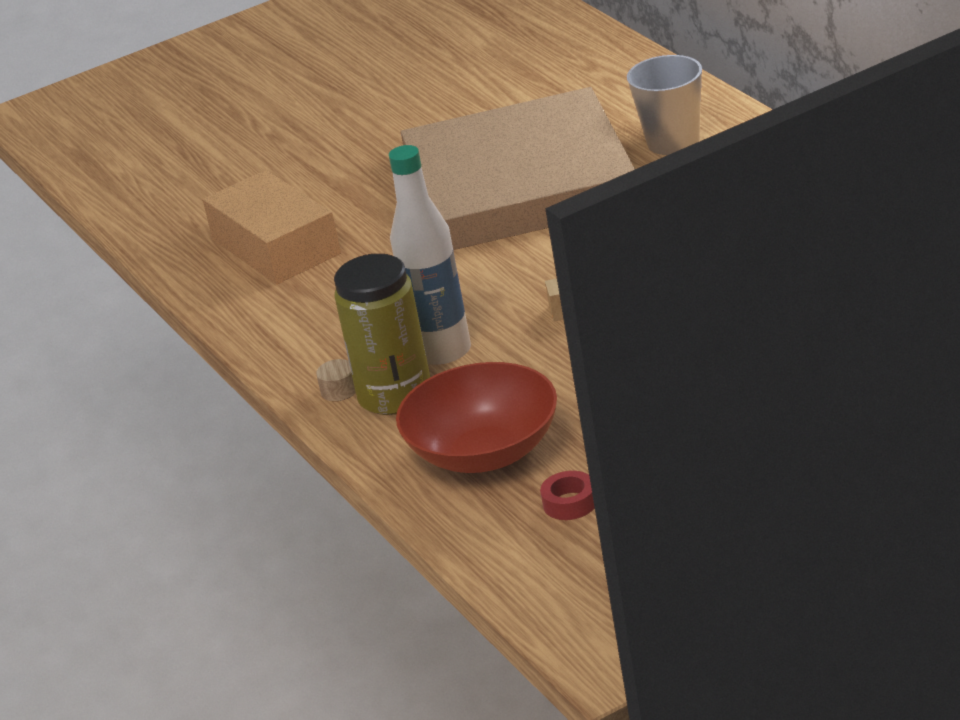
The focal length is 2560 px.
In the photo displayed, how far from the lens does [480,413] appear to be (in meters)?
2.500

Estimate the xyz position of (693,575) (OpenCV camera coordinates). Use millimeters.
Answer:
(162, 164, 1944)

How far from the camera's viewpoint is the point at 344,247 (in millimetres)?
2830

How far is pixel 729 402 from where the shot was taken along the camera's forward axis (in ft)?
6.192

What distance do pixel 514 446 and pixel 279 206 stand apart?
56.4 cm

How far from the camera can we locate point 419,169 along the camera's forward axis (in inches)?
98.61

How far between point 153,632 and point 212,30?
855 millimetres

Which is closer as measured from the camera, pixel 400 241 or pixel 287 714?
pixel 400 241

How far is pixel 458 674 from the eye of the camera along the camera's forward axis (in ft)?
11.194

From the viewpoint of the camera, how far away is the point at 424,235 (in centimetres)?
252.4

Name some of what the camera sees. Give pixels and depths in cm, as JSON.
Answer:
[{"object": "bowl", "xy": [477, 416], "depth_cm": 249.9}, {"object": "cylinder", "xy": [335, 380], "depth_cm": 255.9}]

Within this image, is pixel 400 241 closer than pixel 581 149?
Yes

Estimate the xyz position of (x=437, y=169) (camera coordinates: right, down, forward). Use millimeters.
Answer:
(-48, -213, 2862)

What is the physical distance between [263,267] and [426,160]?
0.233 meters

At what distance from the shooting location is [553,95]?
2967 mm

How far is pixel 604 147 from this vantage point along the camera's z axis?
9.329 feet

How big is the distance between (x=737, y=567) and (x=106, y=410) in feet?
7.457

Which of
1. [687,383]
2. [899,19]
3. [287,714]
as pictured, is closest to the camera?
[687,383]
